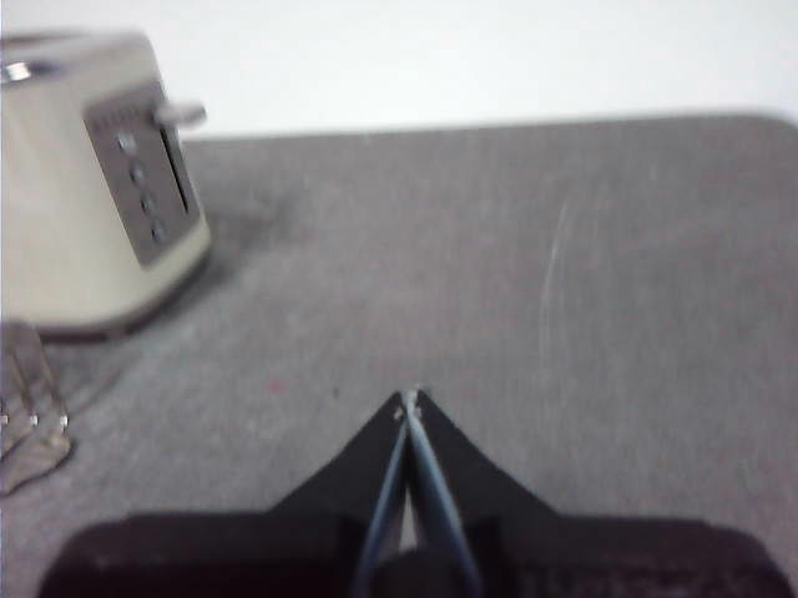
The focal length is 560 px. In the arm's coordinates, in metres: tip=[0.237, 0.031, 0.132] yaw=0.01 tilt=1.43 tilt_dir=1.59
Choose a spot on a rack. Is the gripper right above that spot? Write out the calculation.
Rack: pixel (28, 412)
Going straight down, the gripper lands: below the image
Offset right in the image ≈ -0.226 m
Offset up in the image ≈ 0.159 m
Image right, in the arm's axes = (cos(yaw), sin(yaw)) = (cos(0.01), sin(0.01)) = (1.000, 0.010)
Image up, in the arm's axes = (-sin(yaw), cos(yaw)) = (-0.010, 1.000)
Move = offset right × image right + offset up × image up = -0.226 × (1.000, 0.010) + 0.159 × (-0.010, 1.000) = (-0.228, 0.157) m
New position = tip + move = (0.237, 0.031) + (-0.228, 0.157) = (0.009, 0.188) m
Distance to move = √((-0.228)² + 0.157²) = 0.277 m
Lined up (within 0.02 m)? 0.277 ≥ 0.02, so no
